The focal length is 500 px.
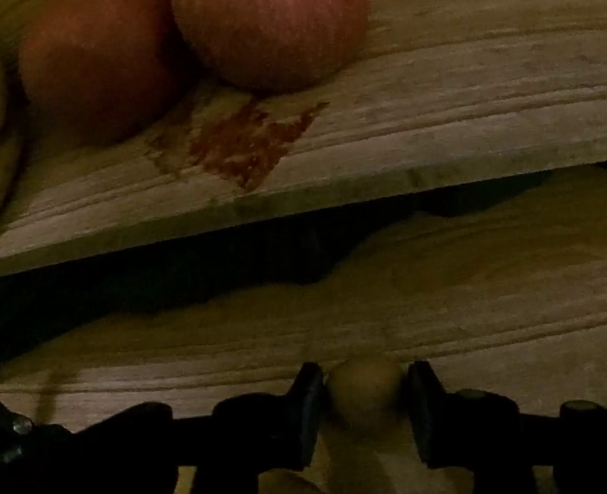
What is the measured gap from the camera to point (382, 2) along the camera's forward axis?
183 mm

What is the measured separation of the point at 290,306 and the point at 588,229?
0.12 metres

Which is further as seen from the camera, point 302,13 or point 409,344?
point 409,344

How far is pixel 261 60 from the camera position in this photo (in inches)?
5.81

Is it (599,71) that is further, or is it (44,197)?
(44,197)

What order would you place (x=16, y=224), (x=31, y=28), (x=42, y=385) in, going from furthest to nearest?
(x=42, y=385), (x=16, y=224), (x=31, y=28)

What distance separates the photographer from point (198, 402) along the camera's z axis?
7.35 inches

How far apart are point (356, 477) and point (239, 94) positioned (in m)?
0.14

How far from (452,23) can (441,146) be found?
0.06 metres

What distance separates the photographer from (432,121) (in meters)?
0.14

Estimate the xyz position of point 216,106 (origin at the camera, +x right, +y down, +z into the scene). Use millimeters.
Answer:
(-33, -51, 177)

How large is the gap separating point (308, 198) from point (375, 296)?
59 mm

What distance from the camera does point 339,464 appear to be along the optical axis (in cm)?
15.7

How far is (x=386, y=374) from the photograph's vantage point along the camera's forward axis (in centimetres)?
14.1

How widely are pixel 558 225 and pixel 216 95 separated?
0.14 m

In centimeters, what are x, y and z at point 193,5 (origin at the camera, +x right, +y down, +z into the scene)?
(-3.6, -7.4, 14.0)

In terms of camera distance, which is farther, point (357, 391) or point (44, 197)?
point (44, 197)

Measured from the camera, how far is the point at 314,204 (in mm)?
149

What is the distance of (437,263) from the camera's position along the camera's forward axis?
18.9 cm

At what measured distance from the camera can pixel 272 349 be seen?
190 millimetres

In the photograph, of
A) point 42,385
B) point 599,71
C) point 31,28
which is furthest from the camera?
point 42,385

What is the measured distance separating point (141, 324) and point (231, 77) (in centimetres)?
11.9

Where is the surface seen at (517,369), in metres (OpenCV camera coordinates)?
(0.073, 0.042, 0.156)
